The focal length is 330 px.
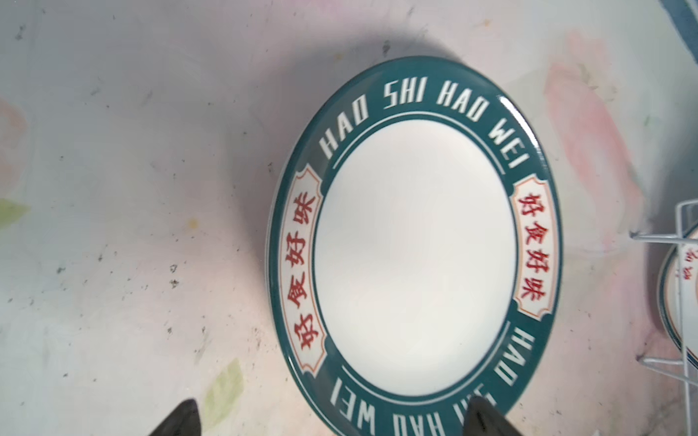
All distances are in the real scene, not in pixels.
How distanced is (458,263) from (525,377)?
0.247 ft

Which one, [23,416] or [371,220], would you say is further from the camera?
[371,220]

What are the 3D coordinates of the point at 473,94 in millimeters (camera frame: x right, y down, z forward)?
(73, -67, 199)

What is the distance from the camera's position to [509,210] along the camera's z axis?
22.8 cm

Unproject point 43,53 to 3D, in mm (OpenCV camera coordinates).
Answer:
(-121, -61, 126)

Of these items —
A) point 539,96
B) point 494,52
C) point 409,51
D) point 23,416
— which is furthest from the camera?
point 539,96

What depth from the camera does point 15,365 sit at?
12.1 centimetres

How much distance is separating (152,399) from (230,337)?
4.0 cm

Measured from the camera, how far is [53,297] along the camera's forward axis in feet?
0.415

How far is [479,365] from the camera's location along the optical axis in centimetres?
21.1

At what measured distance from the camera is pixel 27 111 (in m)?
0.123

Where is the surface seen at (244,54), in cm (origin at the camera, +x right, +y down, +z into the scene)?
(-5.3, -7.6, 16.3)

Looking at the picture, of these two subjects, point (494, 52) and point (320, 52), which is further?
point (494, 52)

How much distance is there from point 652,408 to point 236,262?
0.442 m

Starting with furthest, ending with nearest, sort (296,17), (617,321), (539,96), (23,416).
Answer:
(617,321) > (539,96) > (296,17) > (23,416)

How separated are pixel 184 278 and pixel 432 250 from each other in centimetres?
14.4

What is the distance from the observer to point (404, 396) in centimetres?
18.6

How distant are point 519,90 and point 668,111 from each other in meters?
0.235

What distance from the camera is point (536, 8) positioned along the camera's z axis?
0.270 metres

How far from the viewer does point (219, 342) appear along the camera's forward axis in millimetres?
156

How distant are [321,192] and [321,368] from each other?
7.7 cm

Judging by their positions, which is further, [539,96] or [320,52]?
[539,96]

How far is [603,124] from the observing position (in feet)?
1.029
